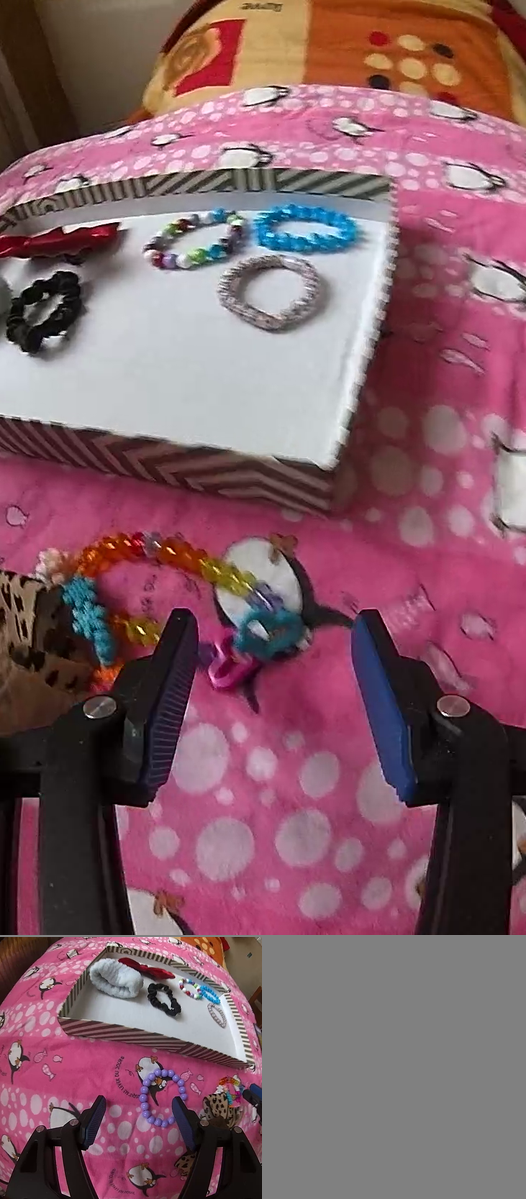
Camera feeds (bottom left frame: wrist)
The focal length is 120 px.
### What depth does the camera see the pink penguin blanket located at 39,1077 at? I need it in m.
0.120 m

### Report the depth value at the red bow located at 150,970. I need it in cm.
17.2 cm

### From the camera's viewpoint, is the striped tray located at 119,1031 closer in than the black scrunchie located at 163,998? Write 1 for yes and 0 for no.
1

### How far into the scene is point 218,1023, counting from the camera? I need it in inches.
8.1 in

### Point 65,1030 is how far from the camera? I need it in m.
0.129 m

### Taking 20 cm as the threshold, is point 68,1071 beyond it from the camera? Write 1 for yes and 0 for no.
0

